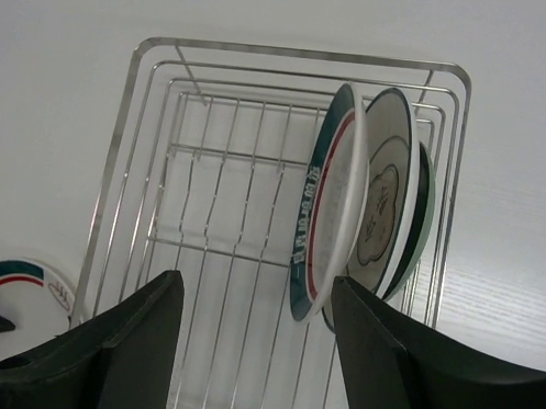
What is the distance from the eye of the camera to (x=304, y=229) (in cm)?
45.9

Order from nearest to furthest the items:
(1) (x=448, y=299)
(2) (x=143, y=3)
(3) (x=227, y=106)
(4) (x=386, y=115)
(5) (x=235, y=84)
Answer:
(4) (x=386, y=115) → (1) (x=448, y=299) → (5) (x=235, y=84) → (3) (x=227, y=106) → (2) (x=143, y=3)

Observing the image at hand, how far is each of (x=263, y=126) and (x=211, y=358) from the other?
0.863ft

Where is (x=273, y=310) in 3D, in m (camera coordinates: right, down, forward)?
(0.000, 0.114, 0.457)

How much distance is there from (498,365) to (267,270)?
0.399 meters

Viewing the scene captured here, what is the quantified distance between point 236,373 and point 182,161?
245mm

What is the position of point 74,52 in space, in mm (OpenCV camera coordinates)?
(-256, -197, 553)

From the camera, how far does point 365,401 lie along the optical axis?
0.333ft

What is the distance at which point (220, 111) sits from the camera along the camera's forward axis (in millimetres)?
507

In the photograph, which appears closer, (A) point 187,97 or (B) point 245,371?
(B) point 245,371

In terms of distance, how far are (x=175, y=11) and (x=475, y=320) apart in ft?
1.614

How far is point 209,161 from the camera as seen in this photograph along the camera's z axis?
19.63 inches

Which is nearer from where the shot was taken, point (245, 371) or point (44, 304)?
point (245, 371)

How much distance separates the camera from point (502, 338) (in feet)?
1.371

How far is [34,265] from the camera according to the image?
0.503 m

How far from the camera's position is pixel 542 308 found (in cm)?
41.8

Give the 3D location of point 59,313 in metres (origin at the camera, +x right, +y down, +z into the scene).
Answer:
(-0.249, 0.127, 0.490)

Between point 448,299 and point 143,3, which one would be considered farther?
point 143,3

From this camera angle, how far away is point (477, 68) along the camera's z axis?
467 millimetres

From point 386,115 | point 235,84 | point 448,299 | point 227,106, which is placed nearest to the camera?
point 386,115

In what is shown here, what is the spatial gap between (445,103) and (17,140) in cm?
51.8

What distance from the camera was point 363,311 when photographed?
0.105 meters

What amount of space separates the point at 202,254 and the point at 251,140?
5.52 inches
